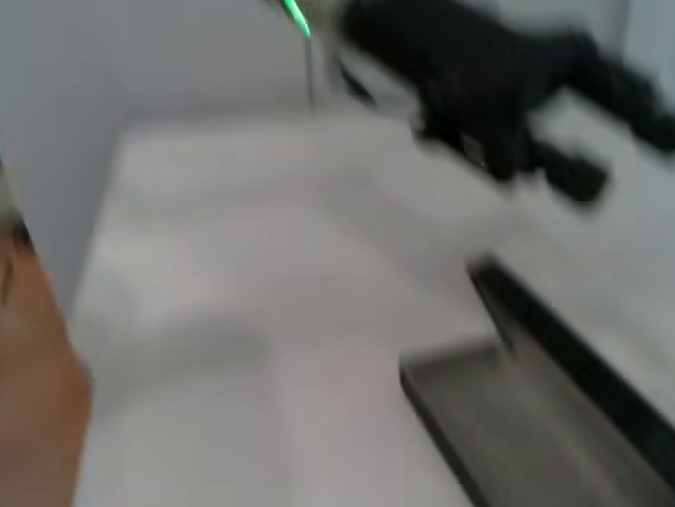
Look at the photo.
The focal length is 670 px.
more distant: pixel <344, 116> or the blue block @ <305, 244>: Can't see any blue block.
case (x, y): <539, 431>
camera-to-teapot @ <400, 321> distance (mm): Teapot not visible.
